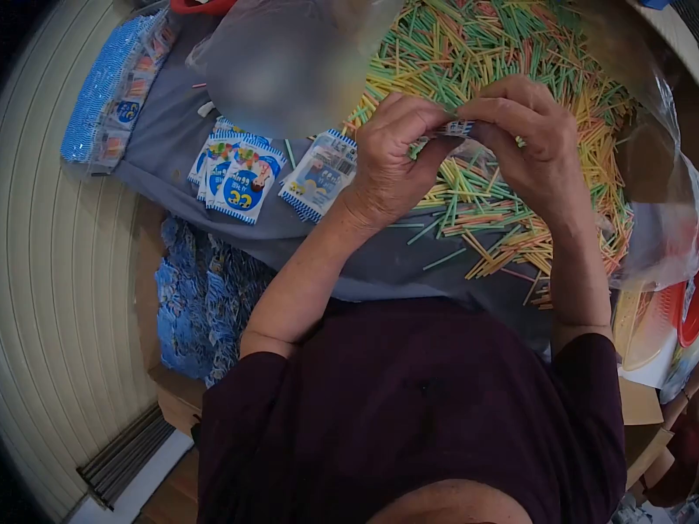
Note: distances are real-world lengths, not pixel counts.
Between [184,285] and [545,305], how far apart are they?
846mm

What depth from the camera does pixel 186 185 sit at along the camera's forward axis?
1.176ft

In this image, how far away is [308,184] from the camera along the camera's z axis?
327 millimetres

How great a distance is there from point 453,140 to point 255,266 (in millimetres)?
464

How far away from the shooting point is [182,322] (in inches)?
26.78

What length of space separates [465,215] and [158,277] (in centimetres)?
79.1

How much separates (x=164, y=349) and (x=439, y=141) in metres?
0.94

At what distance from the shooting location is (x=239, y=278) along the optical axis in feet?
1.84

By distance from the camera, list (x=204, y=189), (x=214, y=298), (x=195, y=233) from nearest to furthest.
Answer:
(x=204, y=189) → (x=214, y=298) → (x=195, y=233)

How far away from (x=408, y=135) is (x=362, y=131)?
38 mm

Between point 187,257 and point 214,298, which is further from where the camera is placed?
point 187,257

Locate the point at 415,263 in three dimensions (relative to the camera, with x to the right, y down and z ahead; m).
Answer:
(0.084, 0.002, 0.336)

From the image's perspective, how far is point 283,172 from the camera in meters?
0.35

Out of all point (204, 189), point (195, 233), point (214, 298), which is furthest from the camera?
point (195, 233)

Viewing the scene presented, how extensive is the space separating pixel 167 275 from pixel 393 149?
2.450 feet

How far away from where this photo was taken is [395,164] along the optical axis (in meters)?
0.19

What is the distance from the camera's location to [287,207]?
35.0cm

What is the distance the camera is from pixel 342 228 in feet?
0.80

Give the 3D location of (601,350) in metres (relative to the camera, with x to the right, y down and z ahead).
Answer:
(0.252, 0.091, 0.170)

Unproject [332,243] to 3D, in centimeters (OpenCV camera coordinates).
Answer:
(-1.6, -1.7, 25.0)

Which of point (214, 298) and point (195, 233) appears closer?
point (214, 298)

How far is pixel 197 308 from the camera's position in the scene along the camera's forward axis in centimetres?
67.4
